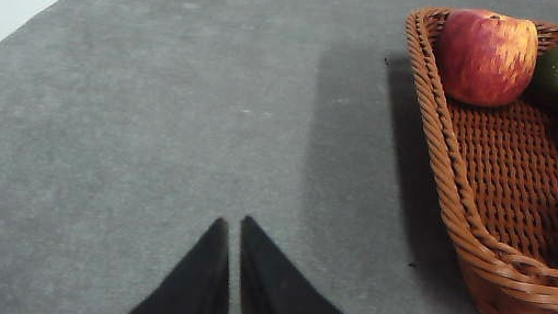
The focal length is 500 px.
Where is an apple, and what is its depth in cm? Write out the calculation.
Pixel: (486, 48)
Opposite edges: (473, 103), (496, 13)
Apparent size = √((496 - 473)² + (103 - 13)²) = 93 px
Actual size ≈ 6.7 cm
Depth = focal length · actual size / apparent size = 500 · 6.7 / 93 = 36.0 cm
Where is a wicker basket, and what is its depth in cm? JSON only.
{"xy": [503, 175], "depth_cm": 32.1}
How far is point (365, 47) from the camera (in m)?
0.488
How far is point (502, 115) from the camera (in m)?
0.380
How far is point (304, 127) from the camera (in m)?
0.366
